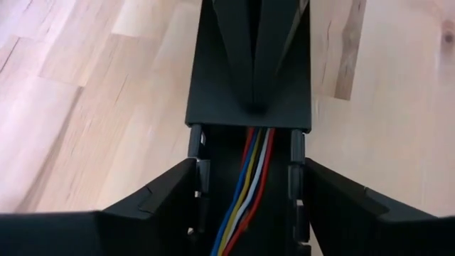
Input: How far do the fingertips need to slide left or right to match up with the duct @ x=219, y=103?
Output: left 1.4 cm
